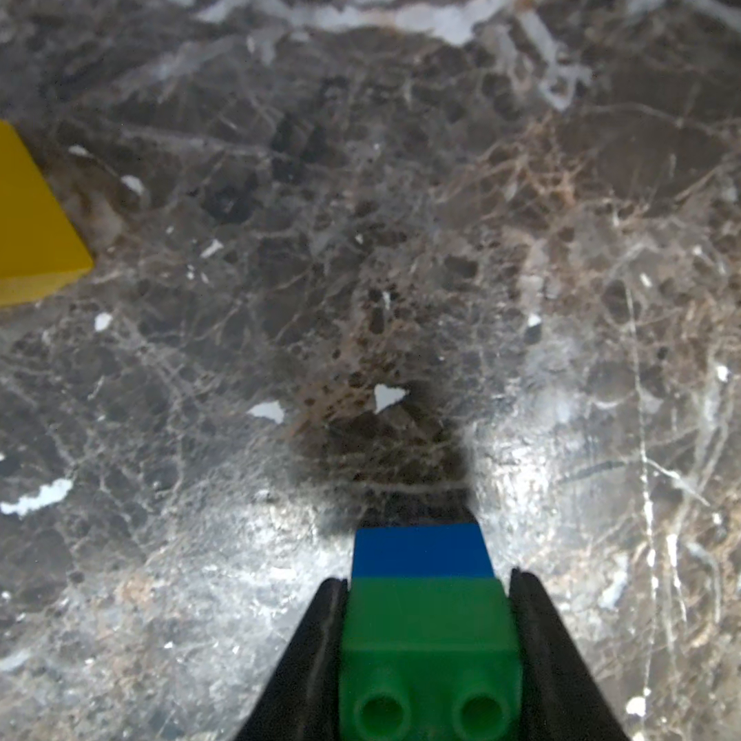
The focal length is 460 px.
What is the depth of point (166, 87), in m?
0.096
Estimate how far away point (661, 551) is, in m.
0.124
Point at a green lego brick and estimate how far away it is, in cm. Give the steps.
Position in the image: (432, 653)
Edge pixels: (340, 667), (520, 667)
Span in the image = 520 - 340 = 180 px
Actual span: about 2.8 cm
Depth = focal length * actual span / span in the image = 460 * 2.8 / 180 = 7.2 cm
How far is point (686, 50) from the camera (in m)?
0.101
